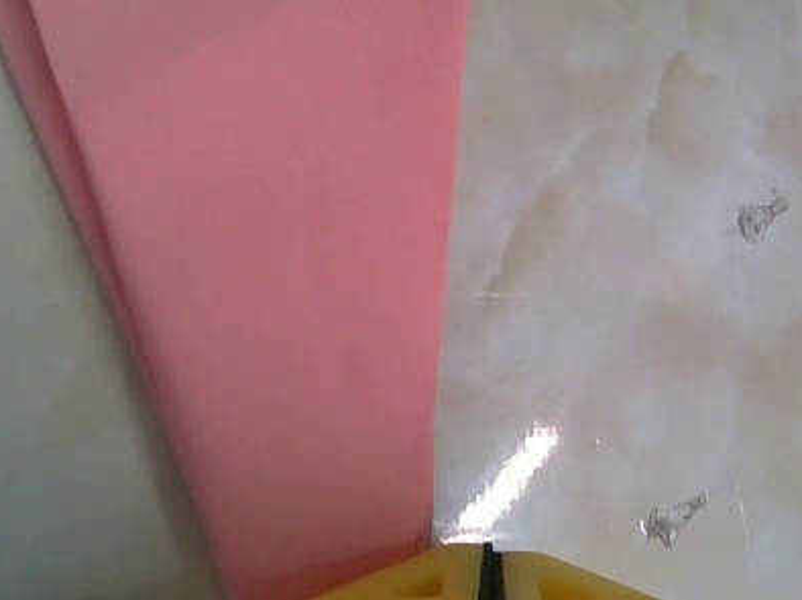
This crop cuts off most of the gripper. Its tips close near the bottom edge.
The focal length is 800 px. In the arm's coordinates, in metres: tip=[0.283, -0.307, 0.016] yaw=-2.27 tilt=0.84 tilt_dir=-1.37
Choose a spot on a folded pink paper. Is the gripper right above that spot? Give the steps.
Folded pink paper: at (273, 210)
Where the gripper would land: (468, 582)
Gap right in the image: about -0.028 m
Gap up in the image: about 0.041 m
Image right, in the arm's axes = (cos(yaw), sin(yaw)) = (cos(-2.27), sin(-2.27)) = (-0.644, -0.765)
Image up, in the arm's axes = (-sin(yaw), cos(yaw)) = (0.765, -0.644)
Move = gap right * image right + gap up * image up = -0.028 * (-0.644, -0.765) + 0.041 * (0.765, -0.644) = (0.049, -0.005) m
New position = tip + move = (0.283, -0.307) + (0.049, -0.005) = (0.332, -0.312) m
Distance to move = sqrt(0.049^2 + (-0.005)^2) = 0.049 m
Lined up (within 0.02 m)? 0.049 >= 0.02, so no
